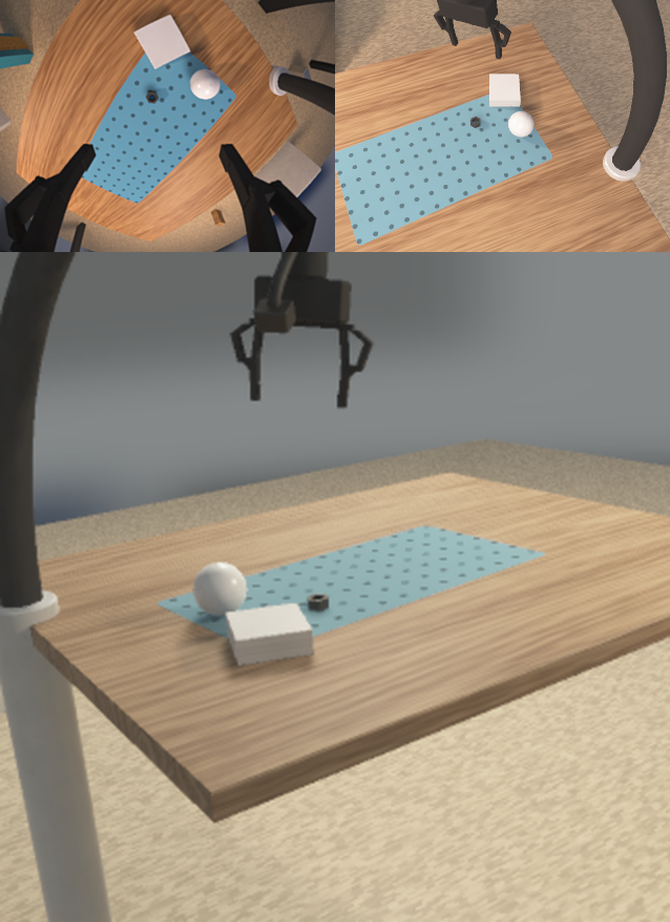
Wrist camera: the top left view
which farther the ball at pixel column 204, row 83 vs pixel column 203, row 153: pixel column 203, row 153
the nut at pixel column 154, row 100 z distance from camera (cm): 33.7
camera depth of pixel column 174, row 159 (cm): 42.8
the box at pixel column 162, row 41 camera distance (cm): 26.8
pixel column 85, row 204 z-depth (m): 0.490
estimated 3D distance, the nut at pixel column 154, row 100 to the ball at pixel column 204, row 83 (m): 0.122
